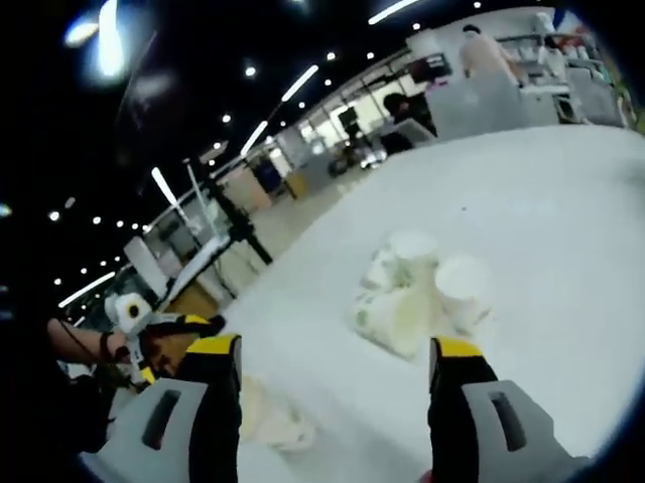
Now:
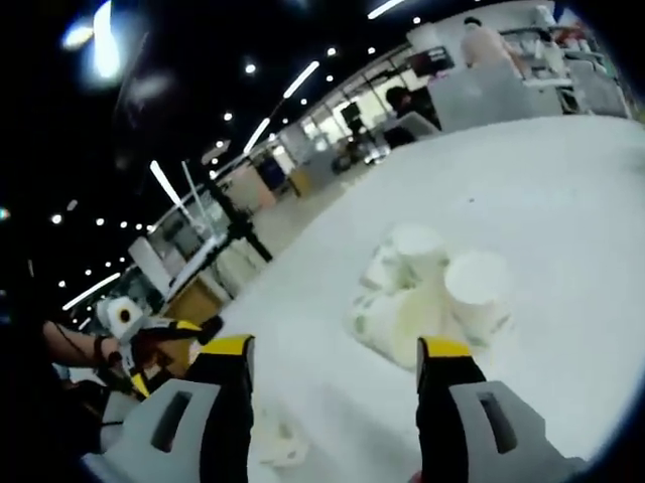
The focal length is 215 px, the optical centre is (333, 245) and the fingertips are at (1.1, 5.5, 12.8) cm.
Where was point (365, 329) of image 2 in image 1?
[367, 323]
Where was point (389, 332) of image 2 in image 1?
[388, 326]
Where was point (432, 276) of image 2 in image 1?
[424, 276]
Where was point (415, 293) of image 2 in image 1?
[410, 291]
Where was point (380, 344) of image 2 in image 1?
[380, 336]
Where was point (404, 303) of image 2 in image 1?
[400, 300]
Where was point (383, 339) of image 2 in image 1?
[383, 332]
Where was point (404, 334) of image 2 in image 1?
[401, 327]
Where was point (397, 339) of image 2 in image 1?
[395, 332]
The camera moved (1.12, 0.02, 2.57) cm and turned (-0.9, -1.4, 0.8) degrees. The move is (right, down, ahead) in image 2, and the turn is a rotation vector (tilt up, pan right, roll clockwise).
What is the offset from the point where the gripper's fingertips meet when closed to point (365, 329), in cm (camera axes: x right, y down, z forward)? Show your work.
Same point in image 1: (367, 323)
Lens distortion: small
With the camera's turn undone = (367, 323) rotated by (0.9, 1.4, -0.8) degrees = (373, 319)
Disparity in y = 319 - 329 = -10 px
Pixels from centre = 319 - 245 = 74 px
Depth = (focal length × move down - pixels from centre × move ahead) / disparity = (215 × 0.02 - 74 × 2.57) / (-10) = (4.3 - 190.18) / (-10) = -185.88 / (-10) = 18.6 cm
Right of the camera ≈ 3.0 cm
Down from the camera ≈ 7.9 cm
From the fingertips = (right, down, depth) - fingertips = (3.0, 7.9, 18.6) - (1.1, 5.5, 12.8) = (1.9, 2.4, 5.8) cm
Between the fingers? no
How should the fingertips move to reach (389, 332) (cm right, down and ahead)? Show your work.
Same point in image 1: (388, 326)
Lens distortion: too large to triangulate
Depth ≈ 16.1 cm
Right of the camera ≈ 4.6 cm
Down from the camera ≈ 7.2 cm
From the fingertips = (right, down, depth) - fingertips = (4.6, 7.2, 16.1) - (1.1, 5.5, 12.8) = (3.5, 1.7, 3.3) cm
Between the fingers? no
